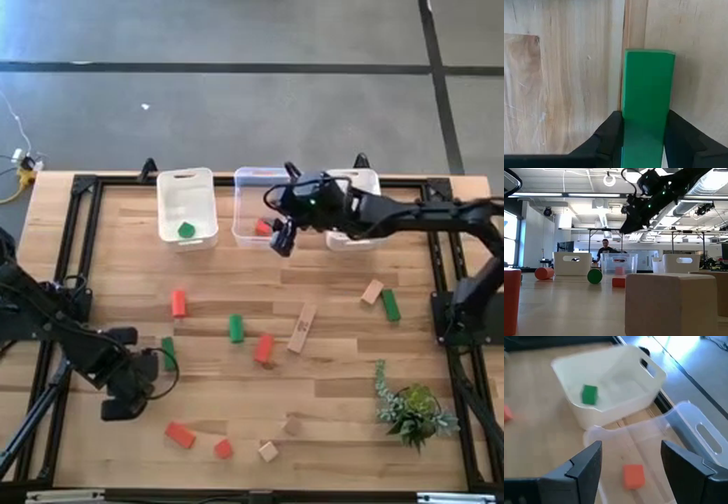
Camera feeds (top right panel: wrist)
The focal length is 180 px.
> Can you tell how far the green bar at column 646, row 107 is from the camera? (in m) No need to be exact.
Roughly 0.09 meters.
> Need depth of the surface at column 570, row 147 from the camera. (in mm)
Roughly 118 millimeters.
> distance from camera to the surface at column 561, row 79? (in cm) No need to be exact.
Roughly 10 centimeters.
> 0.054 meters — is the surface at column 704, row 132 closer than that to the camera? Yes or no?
No.
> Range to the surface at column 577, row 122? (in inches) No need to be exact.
Roughly 4 inches.
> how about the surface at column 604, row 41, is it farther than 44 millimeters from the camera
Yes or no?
Yes.
